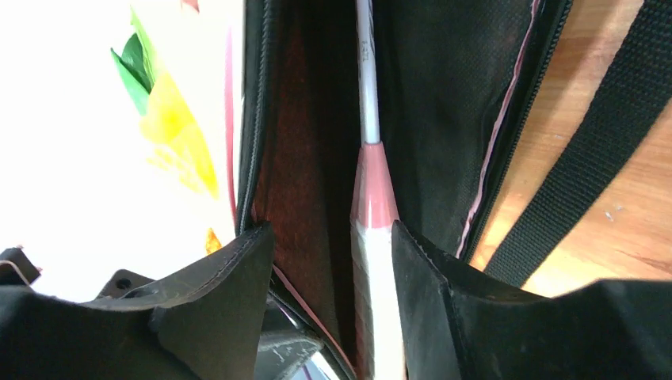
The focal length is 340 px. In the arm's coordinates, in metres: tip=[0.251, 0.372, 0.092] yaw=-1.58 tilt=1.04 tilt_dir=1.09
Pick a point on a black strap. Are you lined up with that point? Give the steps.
Black strap: pixel (633, 94)
Going straight down, the gripper lands at: (430, 187)
Offset right in the picture: about 0.069 m
Offset up in the picture: about 0.061 m
Picture right, in the arm's axes = (cos(yaw), sin(yaw)) = (cos(-1.58), sin(-1.58)) = (-0.009, -1.000)
Picture up, in the arm's axes = (-sin(yaw), cos(yaw)) = (1.000, -0.009)
Move = offset right * picture right + offset up * picture up = 0.069 * (-0.009, -1.000) + 0.061 * (1.000, -0.009) = (0.060, -0.070) m
Target = tip + move = (0.251, 0.372) + (0.060, -0.070) = (0.311, 0.302) m
Distance to move = sqrt(0.060^2 + (-0.070)^2) = 0.092 m
Lined up (within 0.02 m)? 0.092 >= 0.02, so no
